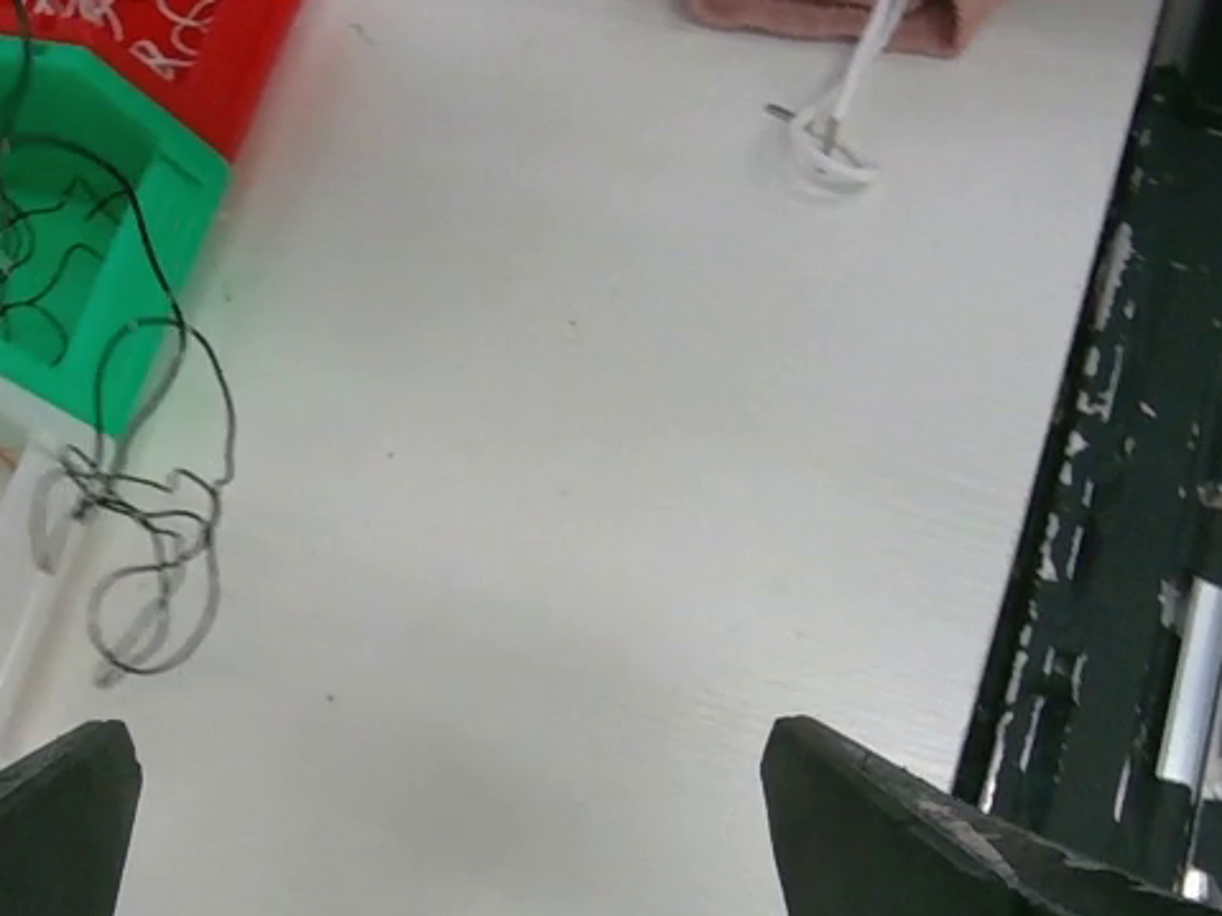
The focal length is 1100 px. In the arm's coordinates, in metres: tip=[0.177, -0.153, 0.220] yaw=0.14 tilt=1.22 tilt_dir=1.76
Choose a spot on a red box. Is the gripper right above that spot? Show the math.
Red box: pixel (192, 36)
Going straight down, the gripper lands at: (534, 880)
Gap right in the picture ≈ -0.123 m
Gap up in the picture ≈ 0.318 m
Picture right, in the arm's axes = (cos(yaw), sin(yaw)) = (cos(0.14), sin(0.14)) = (0.990, 0.140)
Picture up, in the arm's axes = (-sin(yaw), cos(yaw)) = (-0.140, 0.990)
Move = gap right * picture right + gap up * picture up = -0.123 * (0.990, 0.140) + 0.318 * (-0.140, 0.990) = (-0.166, 0.298) m
New position = tip + move = (0.177, -0.153) + (-0.166, 0.298) = (0.011, 0.145) m
Length of the move = sqrt((-0.166)^2 + 0.298^2) = 0.341 m
Lined up (within 0.02 m)? 0.341 >= 0.02, so no
